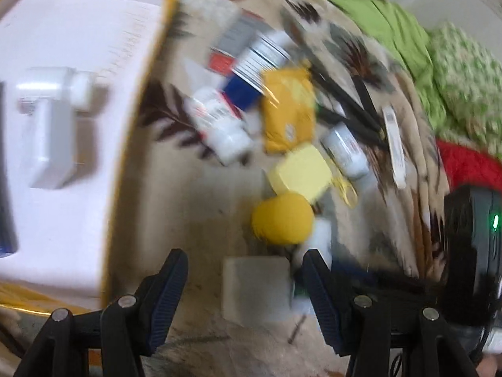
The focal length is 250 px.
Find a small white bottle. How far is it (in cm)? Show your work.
Position in the image: (217, 123)
Opposite edges: (201, 136), (235, 112)
Size in the image = √((235 − 201)² + (136 − 112)²) = 42 px
True size ≈ 3.1 cm
Depth = focal length × true size / size in the image = 250 × 3.1 / 42 = 18.5 cm
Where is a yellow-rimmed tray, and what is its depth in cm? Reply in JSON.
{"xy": [102, 19], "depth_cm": 17.7}
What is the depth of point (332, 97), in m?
0.297
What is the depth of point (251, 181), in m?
0.204
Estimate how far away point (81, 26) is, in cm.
16.3
